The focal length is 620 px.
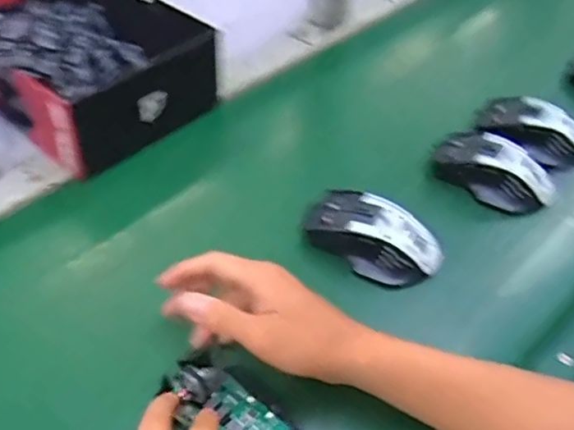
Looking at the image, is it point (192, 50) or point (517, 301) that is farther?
point (192, 50)

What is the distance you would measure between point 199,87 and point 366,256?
0.847ft

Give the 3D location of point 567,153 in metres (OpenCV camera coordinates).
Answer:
(0.281, -0.062, 0.637)

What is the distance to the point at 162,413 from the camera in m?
0.382

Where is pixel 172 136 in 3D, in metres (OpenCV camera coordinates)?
(-0.123, -0.084, 0.656)

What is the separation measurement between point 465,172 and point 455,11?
88.4 cm

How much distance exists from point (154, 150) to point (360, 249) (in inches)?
10.42

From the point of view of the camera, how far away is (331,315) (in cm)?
41.5

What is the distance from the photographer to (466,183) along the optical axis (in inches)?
23.56

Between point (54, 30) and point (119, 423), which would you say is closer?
point (119, 423)

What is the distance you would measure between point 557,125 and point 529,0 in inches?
31.87

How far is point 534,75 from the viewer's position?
4.994 feet

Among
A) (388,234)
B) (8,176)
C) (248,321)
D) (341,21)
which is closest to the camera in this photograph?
(248,321)

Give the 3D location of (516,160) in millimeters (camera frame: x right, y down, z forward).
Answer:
(214, -51, 592)

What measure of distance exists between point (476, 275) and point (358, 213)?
5.10 inches

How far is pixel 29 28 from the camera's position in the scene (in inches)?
26.46

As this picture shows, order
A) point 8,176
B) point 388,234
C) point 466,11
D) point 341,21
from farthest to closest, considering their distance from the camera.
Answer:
point 466,11
point 341,21
point 8,176
point 388,234

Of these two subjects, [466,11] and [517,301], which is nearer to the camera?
[517,301]

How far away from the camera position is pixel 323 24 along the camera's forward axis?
801mm

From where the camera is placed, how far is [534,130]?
2.080ft

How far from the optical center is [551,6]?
1337mm

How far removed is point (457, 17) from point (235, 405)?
1173mm

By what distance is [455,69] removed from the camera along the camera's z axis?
1.512 m
